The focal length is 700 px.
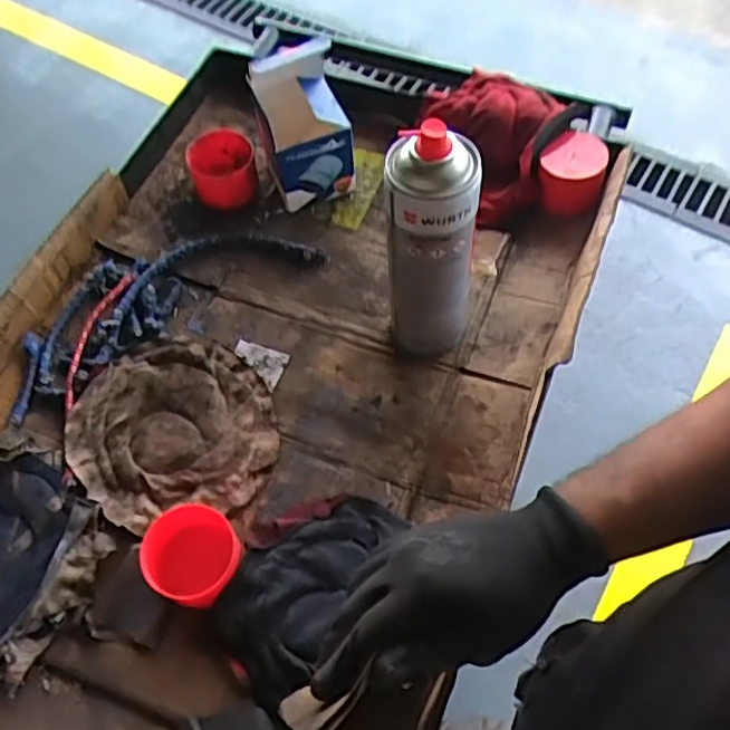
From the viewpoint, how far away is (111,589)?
0.539 meters

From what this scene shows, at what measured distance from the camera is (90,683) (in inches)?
20.20

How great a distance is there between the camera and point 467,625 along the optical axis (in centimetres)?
38.9

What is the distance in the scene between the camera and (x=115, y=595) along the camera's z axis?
53.7 cm

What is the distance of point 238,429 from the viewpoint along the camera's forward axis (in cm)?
59.8

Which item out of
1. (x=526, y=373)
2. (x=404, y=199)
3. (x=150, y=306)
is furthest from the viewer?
(x=150, y=306)

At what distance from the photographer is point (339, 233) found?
710 millimetres

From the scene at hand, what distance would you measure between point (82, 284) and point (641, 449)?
52.8 cm

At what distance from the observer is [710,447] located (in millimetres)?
394

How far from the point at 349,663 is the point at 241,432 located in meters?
0.249

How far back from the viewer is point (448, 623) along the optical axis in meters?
0.388

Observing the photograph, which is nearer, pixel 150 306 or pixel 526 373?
pixel 526 373

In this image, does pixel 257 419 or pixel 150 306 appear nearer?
pixel 257 419

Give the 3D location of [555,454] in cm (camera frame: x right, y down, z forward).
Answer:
(41.6, 19.7, 153.3)

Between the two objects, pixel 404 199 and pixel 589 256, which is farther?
pixel 589 256

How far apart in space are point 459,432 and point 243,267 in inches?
10.72

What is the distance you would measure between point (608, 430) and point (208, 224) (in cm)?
109.6

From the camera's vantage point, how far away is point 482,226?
0.690 m

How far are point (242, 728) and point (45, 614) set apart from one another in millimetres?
177

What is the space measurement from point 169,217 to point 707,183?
5.321ft

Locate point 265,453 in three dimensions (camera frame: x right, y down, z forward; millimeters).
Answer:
(-84, 74, 587)

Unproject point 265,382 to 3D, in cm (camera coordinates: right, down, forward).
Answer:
(-8.9, 1.5, 62.4)

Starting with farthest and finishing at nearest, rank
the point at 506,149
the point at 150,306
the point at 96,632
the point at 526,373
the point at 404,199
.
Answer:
the point at 506,149, the point at 150,306, the point at 526,373, the point at 96,632, the point at 404,199
